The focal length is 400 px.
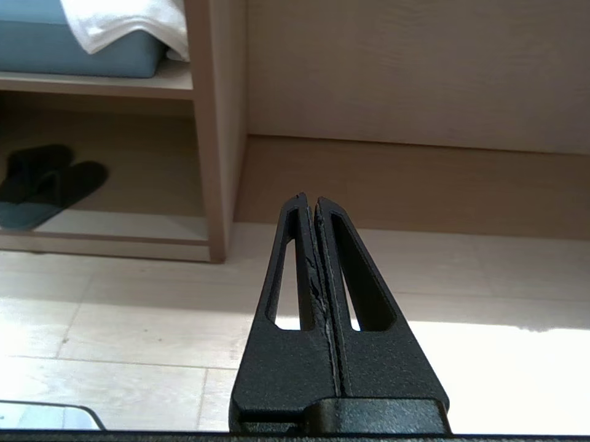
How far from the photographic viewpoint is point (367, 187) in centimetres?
114.9

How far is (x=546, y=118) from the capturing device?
1244mm

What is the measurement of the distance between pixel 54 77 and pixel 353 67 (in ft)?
2.554

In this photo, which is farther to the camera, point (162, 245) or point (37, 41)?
point (162, 245)

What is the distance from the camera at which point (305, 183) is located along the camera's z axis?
113.2 centimetres

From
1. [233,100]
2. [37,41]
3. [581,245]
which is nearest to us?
[37,41]

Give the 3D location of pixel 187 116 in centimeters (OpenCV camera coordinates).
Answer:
(-32.4, -31.6, 119.2)

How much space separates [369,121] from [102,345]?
95.9cm

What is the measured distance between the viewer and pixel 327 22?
1.051 m

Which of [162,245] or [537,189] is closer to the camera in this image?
[162,245]

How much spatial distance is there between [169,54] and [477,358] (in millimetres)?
824

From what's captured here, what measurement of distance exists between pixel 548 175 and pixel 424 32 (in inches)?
23.49

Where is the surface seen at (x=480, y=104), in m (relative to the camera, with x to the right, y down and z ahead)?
(0.559, -0.354, 1.212)

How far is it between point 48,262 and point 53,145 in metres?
0.360

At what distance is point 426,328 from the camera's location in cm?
84.8

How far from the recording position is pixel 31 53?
0.610 meters

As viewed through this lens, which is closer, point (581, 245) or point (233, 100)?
point (233, 100)

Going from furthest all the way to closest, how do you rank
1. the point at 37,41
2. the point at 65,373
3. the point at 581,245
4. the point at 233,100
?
the point at 581,245 > the point at 233,100 > the point at 65,373 > the point at 37,41

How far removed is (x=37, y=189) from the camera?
923 millimetres

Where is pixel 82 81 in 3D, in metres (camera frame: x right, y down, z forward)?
(-0.342, -0.225, 0.627)

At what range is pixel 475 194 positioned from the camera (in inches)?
45.73

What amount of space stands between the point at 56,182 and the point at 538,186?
1.318m

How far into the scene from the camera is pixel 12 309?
80.3 cm
